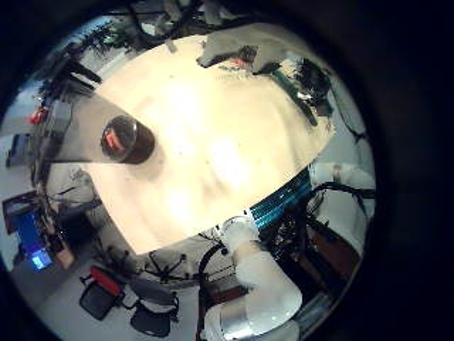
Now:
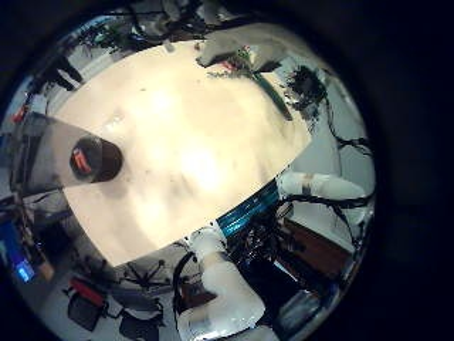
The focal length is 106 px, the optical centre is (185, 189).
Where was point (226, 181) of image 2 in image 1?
[261, 165]
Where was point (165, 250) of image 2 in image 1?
[188, 244]
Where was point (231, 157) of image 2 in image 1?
[266, 140]
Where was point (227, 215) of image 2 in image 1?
[260, 205]
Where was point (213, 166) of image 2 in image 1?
[248, 149]
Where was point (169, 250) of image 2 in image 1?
[192, 244]
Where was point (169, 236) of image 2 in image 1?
[201, 223]
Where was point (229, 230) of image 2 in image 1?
[261, 222]
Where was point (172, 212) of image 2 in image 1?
[205, 197]
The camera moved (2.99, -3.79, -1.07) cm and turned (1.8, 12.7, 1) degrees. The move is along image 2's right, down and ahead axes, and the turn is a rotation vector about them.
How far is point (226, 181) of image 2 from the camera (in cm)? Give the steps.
In image 1: (261, 165)
Lens distortion: too large to triangulate
Estimated depth ≈ 31.2 cm
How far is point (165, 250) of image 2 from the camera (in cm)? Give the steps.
In image 1: (188, 244)
Lens distortion: too large to triangulate
Estimated depth ≈ 120.7 cm
